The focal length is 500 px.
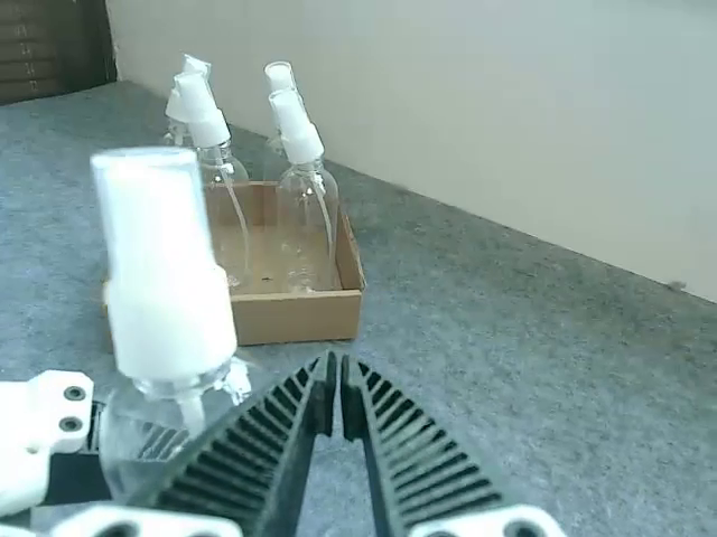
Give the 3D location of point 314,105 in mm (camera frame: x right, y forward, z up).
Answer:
(-63, 553, 179)

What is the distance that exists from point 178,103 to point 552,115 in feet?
0.963

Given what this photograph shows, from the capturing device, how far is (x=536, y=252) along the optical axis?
45.4 centimetres

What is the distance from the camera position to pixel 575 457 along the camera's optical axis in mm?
285

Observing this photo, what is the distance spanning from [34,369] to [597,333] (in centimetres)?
37.0

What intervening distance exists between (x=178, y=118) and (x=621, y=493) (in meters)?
0.342

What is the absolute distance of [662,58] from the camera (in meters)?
0.365

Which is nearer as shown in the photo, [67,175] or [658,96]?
[658,96]

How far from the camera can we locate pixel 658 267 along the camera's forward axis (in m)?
0.431

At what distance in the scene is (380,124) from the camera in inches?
20.37

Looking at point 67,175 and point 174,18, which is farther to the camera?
point 174,18

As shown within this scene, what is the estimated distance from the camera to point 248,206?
1.374 ft

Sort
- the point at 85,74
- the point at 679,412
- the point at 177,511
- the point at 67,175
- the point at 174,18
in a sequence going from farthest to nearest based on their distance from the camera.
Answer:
1. the point at 85,74
2. the point at 174,18
3. the point at 67,175
4. the point at 679,412
5. the point at 177,511

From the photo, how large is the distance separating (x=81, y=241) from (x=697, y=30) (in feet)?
1.567

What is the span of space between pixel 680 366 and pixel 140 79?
70.9 centimetres

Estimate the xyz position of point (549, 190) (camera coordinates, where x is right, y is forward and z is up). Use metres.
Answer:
(0.159, 0.452, 0.070)

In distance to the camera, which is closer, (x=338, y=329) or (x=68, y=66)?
(x=338, y=329)

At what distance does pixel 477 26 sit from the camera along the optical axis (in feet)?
1.395

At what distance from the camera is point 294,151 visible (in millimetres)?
308

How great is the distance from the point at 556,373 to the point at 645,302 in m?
0.128

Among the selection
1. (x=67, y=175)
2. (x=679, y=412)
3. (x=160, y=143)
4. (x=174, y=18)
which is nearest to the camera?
(x=679, y=412)

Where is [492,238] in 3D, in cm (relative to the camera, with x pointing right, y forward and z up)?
(11.1, 46.5, 2.8)

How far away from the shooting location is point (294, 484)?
0.308 feet
